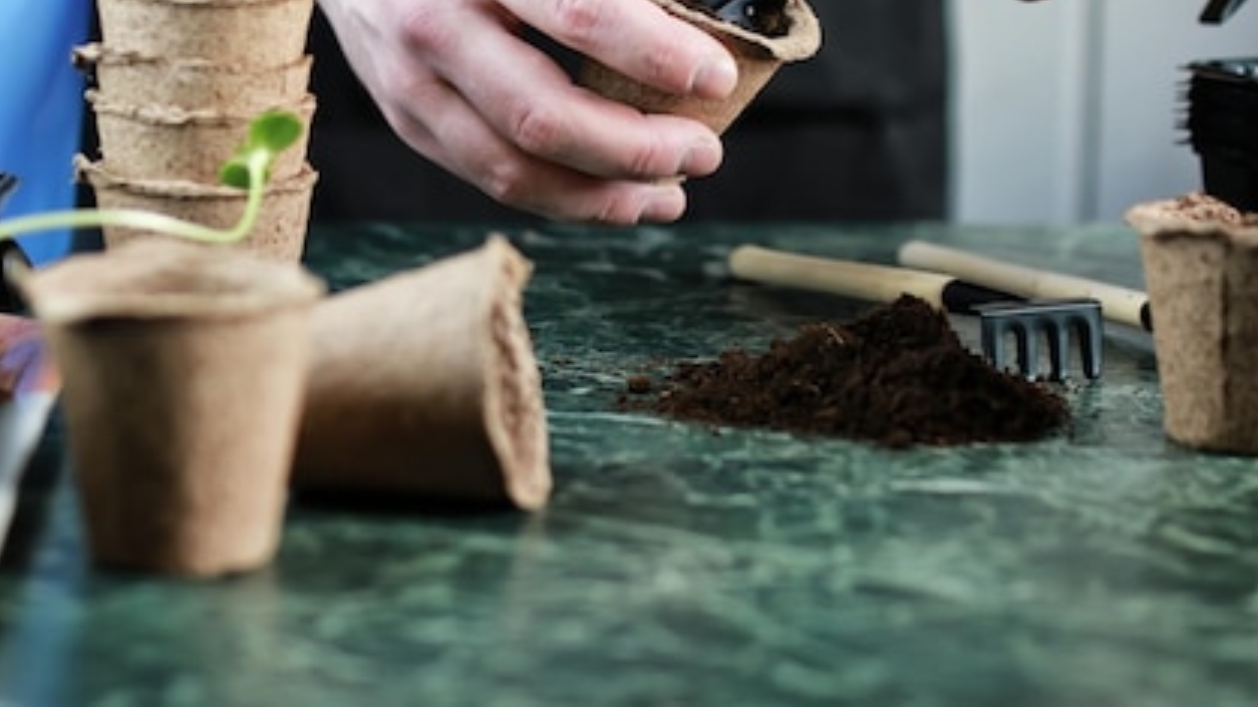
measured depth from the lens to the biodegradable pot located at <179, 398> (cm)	93
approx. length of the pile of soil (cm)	13
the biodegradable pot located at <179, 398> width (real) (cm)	9
